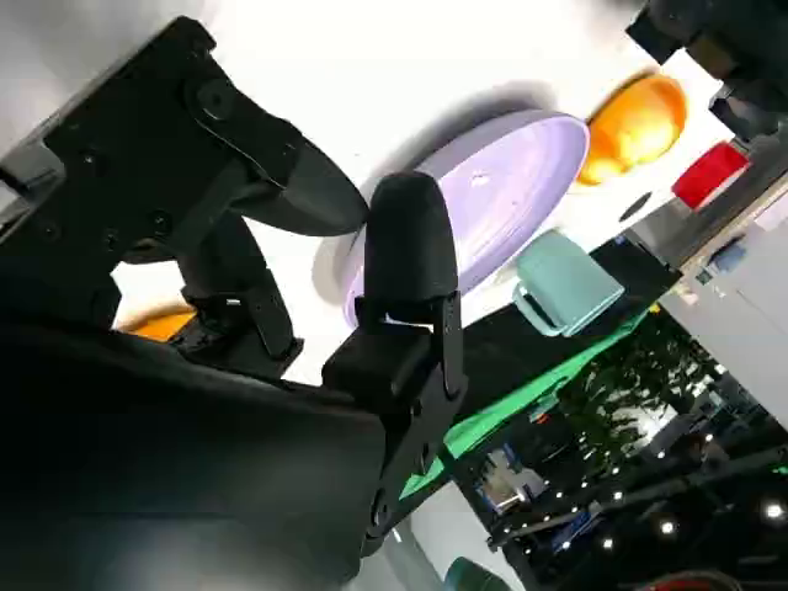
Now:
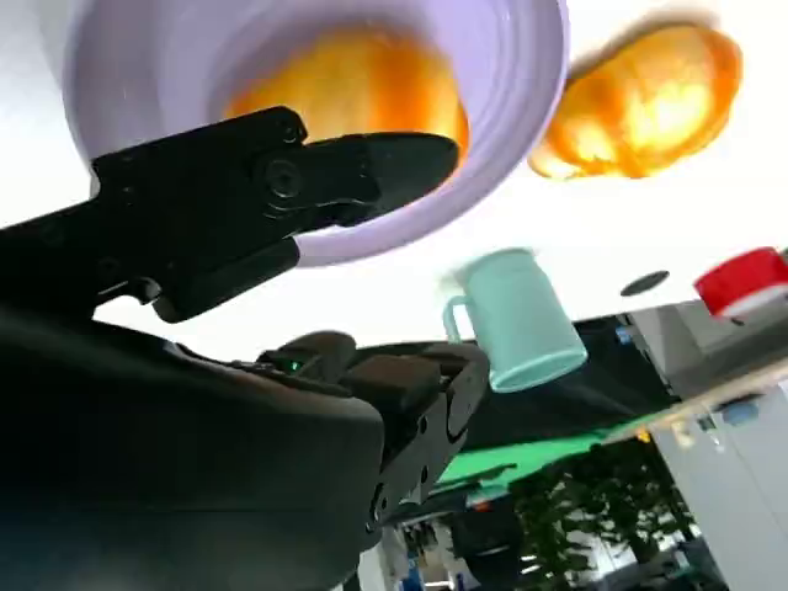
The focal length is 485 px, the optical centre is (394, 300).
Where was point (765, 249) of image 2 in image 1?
[718, 146]
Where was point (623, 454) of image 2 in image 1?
[640, 329]
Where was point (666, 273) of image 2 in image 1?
[650, 193]
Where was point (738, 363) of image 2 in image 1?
[715, 217]
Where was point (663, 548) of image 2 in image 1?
[697, 395]
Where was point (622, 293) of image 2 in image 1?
[621, 219]
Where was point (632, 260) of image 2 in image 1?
[624, 199]
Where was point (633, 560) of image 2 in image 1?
[675, 415]
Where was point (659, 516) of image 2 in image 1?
[686, 369]
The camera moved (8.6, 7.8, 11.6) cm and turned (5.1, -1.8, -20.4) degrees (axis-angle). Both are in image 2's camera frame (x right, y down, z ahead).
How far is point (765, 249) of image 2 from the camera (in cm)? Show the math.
Match in image 1: (718, 146)
Lens distortion: small
Corrected for the turn = (718, 146) rotated by (-5.1, 1.8, 20.4) degrees = (762, 314)
Parallax in y = 314 - 249 = 65 px
Pixels from centre = 314 - 300 = 14 px
Depth = (focal length * move down - pixels from centre * move ahead) / parallax = (485 * 7.8 - 14 * 11.6) / 65 = (3783 - 162.4) / 65 = 3620.6 / 65 = 55.7 cm
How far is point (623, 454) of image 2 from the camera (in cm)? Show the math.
Match in image 1: (640, 329)
Lens distortion: small
Corrected for the turn = (640, 329) rotated by (-5.1, 1.8, 20.4) degrees = (629, 463)
Parallax in y = 463 - 454 = 9 px, too small to triangulate
Depth ≈ 362.4 cm
